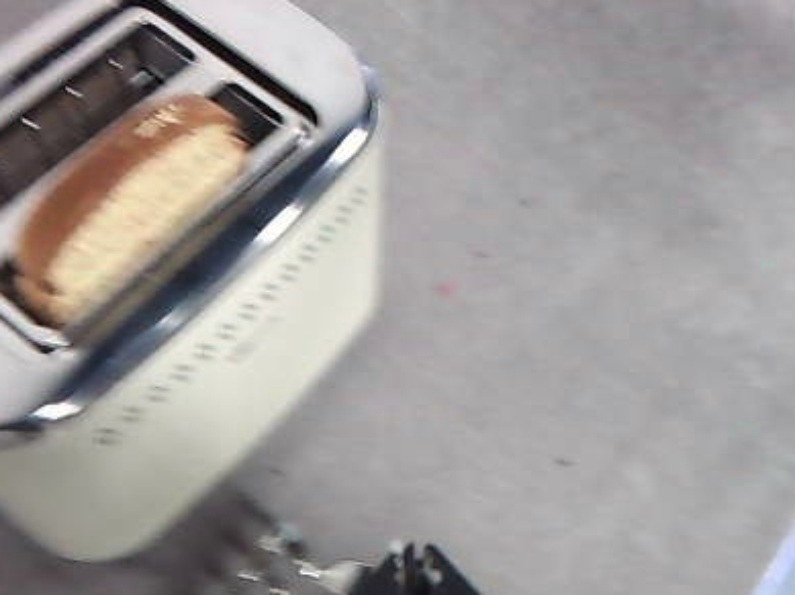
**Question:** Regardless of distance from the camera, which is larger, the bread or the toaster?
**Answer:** toaster

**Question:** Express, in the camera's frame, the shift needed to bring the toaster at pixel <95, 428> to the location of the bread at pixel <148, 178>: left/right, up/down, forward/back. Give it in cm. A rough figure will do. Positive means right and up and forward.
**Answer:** 3, 9, -3

